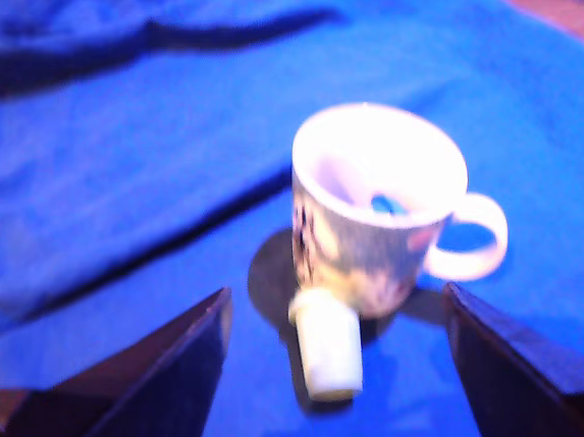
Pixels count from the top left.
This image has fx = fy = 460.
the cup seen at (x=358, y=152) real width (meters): 0.098
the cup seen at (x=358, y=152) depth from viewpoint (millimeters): 252
